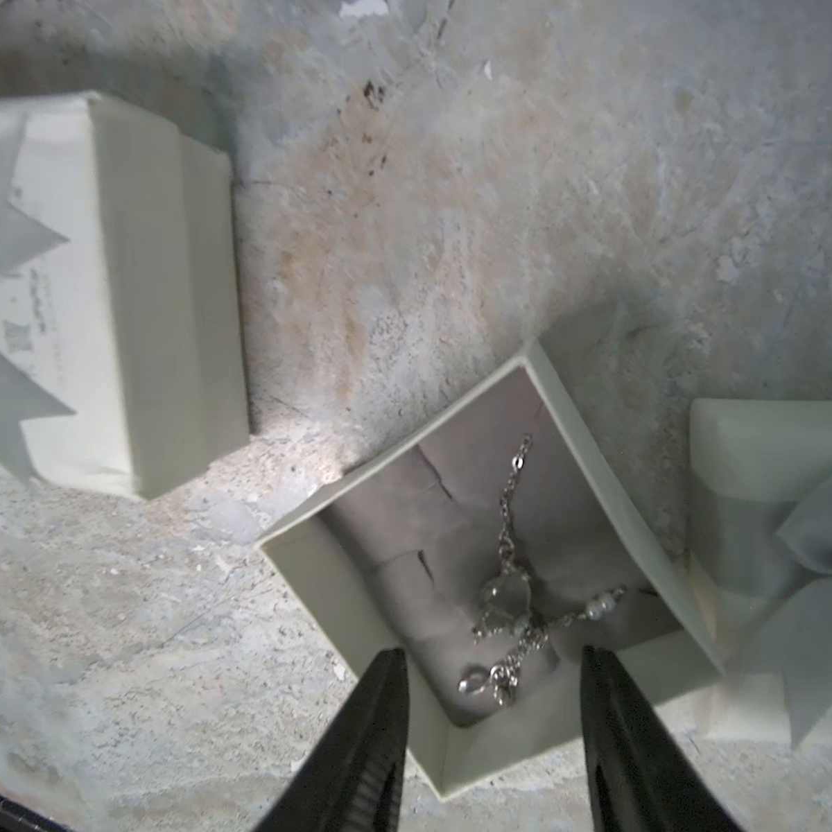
[request] Where does the box at x=91, y=316 sit laterally compared with the fingertips, in centimetres? Round it.
[reply] The lateral shift required before the jaws line up with the box at x=91, y=316 is 8 cm to the left.
[request] Forward gap along the approach axis between gripper tips and the box at x=91, y=316, in centimetres? Round it.
[reply] The gripper's remaining advance to be level with the box at x=91, y=316 is 3 cm.
